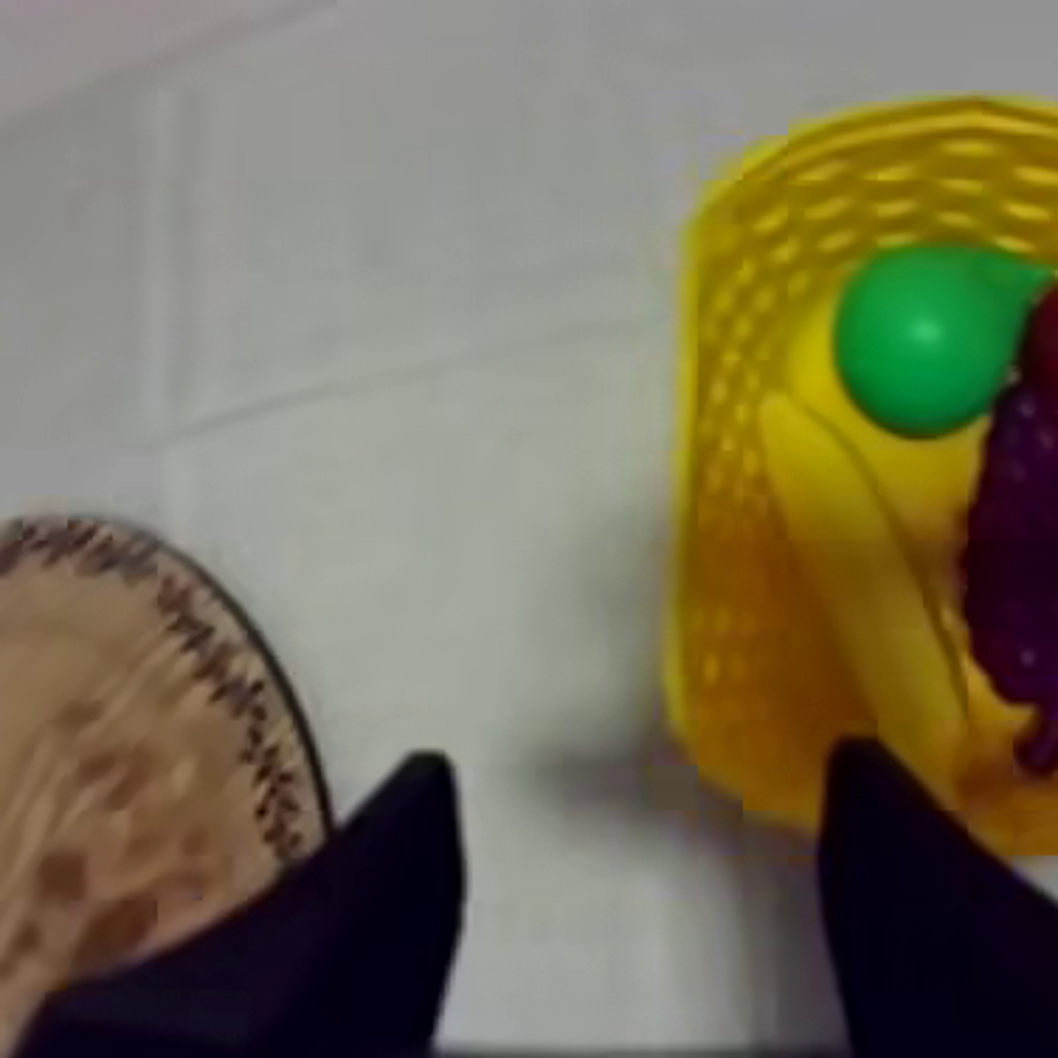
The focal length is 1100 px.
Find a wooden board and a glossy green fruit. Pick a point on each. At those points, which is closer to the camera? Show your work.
Wooden board: at (85, 792), depth ≈ 42.0 cm
Glossy green fruit: at (938, 299), depth ≈ 34.2 cm
Comparison: 34.2 < 42.0
Closer: glossy green fruit
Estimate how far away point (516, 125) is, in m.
0.439
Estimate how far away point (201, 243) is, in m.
0.454
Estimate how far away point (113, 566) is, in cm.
42.6
